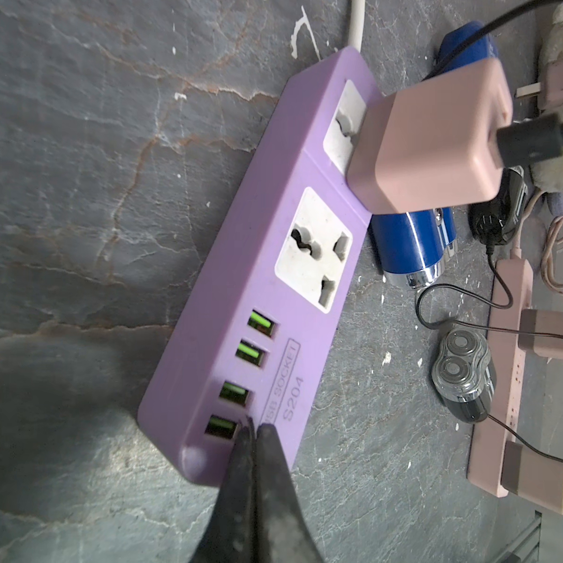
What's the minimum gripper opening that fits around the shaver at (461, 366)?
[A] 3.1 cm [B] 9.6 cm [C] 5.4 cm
C

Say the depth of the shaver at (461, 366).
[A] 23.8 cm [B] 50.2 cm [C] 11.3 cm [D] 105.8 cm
A

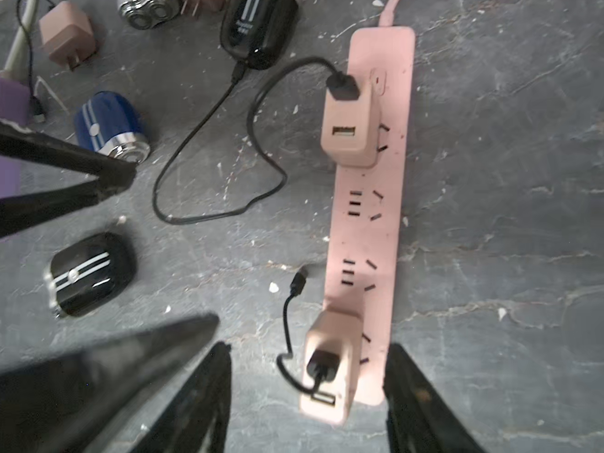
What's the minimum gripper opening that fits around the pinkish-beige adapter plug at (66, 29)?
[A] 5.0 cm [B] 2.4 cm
A

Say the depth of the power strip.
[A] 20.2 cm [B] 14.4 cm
A

